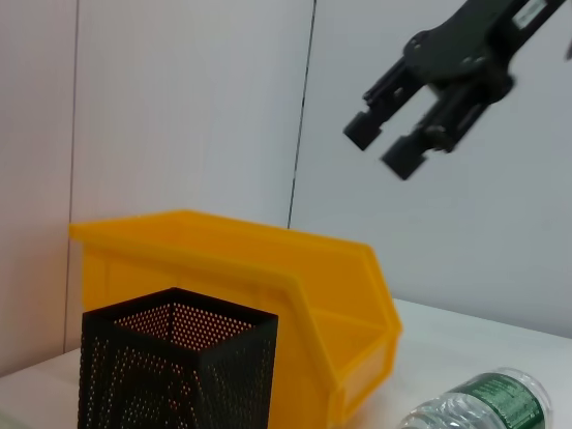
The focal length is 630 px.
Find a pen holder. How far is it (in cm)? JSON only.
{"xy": [178, 362], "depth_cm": 27.4}
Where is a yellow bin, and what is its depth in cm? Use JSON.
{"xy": [323, 284], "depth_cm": 49.9}
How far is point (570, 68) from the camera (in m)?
0.70
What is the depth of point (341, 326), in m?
0.49
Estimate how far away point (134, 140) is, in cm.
56.4
